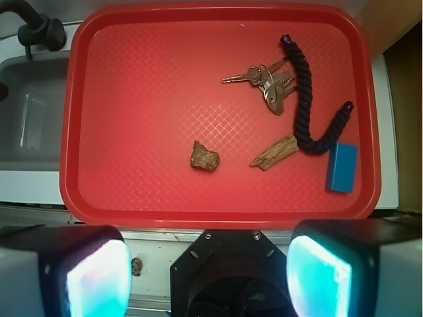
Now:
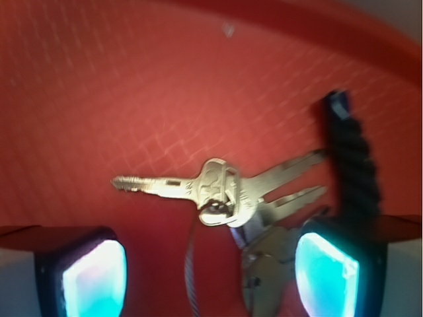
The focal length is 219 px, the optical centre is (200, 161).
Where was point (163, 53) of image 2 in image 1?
[222, 39]
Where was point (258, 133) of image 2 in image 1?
[261, 57]
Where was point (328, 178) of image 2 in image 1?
[290, 66]
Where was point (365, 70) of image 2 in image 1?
[298, 25]
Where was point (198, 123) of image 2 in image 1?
[240, 58]
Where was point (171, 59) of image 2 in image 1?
[225, 40]
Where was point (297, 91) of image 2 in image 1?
[272, 40]
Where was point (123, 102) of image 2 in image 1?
[214, 58]
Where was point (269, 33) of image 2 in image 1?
[257, 22]
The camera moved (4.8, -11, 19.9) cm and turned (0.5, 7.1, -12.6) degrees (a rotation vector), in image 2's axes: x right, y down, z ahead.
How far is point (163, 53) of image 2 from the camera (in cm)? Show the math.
In image 1: (222, 39)
Lens distortion: small
With the camera's turn undone = (222, 39) rotated by (-0.5, -7.1, 12.6) degrees = (220, 48)
Parallax in x = 220 - 163 = 57 px
Pixels from centre = 220 - 200 = 20 px
Depth = (focal length * move right - pixels from centre * move ahead) / parallax = (219 * 4.8 - 20 * 19.9) / 57 = (1051.2 - 398) / 57 = 653.2 / 57 = 11.5 cm
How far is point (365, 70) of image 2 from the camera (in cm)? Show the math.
In image 1: (298, 25)
Lens distortion: too large to triangulate
Depth ~ 11.4 cm
